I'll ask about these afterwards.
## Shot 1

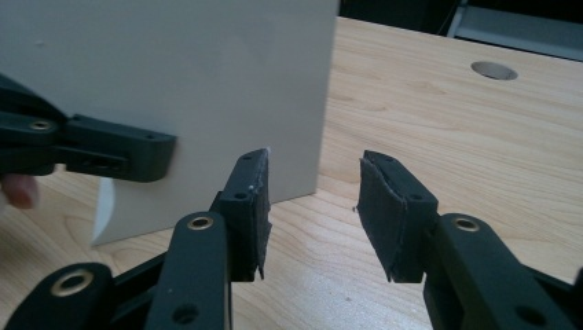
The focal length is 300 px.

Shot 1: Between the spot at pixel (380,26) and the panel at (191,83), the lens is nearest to the panel at (191,83).
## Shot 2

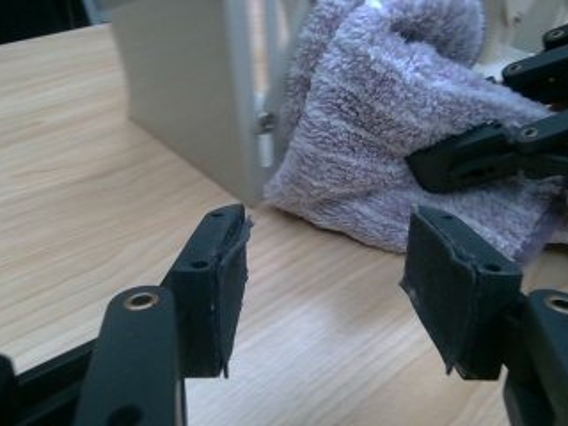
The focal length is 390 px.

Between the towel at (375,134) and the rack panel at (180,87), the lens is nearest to the towel.
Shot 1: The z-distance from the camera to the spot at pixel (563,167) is 0.23 meters.
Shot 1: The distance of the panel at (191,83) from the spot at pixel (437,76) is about 0.29 meters.
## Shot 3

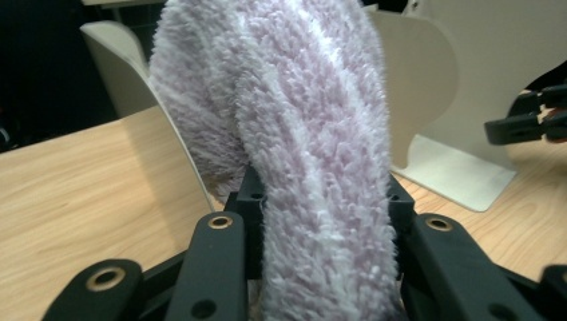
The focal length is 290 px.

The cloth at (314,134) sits 0.07 meters from the camera.
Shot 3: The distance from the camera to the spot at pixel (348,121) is 0.08 meters.
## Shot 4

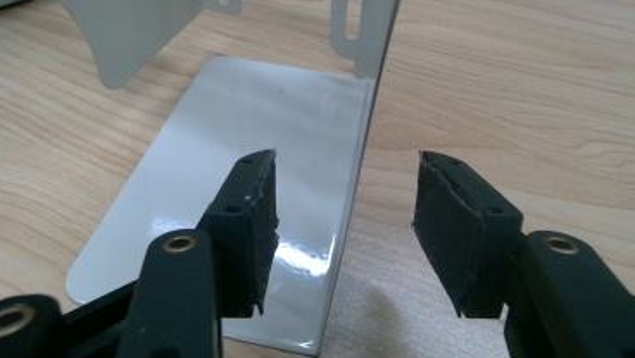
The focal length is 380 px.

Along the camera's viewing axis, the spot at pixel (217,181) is 0.15 meters out.
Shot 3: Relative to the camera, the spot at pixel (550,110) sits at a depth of 0.29 meters.
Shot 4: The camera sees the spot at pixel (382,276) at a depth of 0.13 meters.
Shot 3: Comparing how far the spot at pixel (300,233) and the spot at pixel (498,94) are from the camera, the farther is the spot at pixel (498,94).
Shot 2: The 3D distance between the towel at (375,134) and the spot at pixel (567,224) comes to 0.09 meters.
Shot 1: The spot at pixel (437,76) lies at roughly 0.33 meters from the camera.
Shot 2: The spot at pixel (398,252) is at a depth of 0.18 meters.
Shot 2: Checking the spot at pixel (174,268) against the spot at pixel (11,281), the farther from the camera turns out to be the spot at pixel (11,281).
